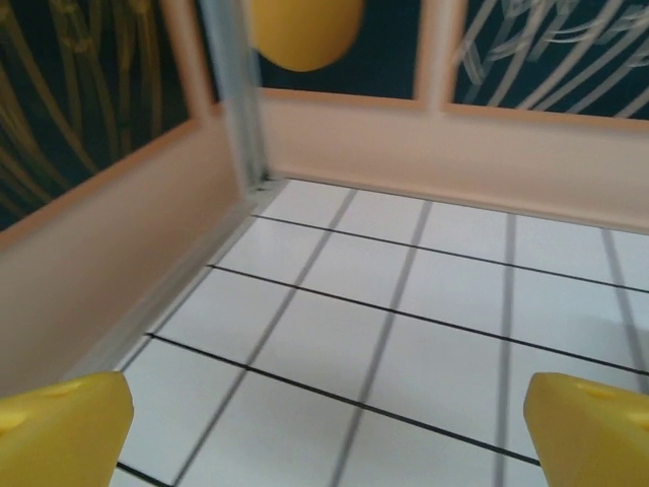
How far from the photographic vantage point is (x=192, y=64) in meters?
0.47

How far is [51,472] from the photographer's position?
2.70 inches

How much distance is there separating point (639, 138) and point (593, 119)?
50 millimetres

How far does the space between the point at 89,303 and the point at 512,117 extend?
490 millimetres

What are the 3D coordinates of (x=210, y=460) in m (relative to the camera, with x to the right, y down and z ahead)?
(-0.078, 0.149, 0.276)

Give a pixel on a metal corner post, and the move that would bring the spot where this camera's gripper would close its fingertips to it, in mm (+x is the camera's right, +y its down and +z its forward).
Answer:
[235, 96], offset (-119, -236, 448)

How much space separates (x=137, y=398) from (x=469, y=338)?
0.914ft

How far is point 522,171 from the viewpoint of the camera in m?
0.49

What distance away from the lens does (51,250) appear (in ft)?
1.14

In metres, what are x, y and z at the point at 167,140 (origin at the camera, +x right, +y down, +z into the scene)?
(-0.178, -0.121, 0.458)

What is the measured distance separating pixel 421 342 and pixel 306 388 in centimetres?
10.6

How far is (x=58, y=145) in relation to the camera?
0.34m

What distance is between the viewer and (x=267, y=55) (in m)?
0.53

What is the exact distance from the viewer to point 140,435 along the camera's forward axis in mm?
292

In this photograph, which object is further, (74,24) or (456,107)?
(456,107)

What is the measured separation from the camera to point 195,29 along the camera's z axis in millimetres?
465

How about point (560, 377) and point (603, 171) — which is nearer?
point (560, 377)

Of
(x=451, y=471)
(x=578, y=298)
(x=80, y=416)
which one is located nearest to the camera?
(x=80, y=416)
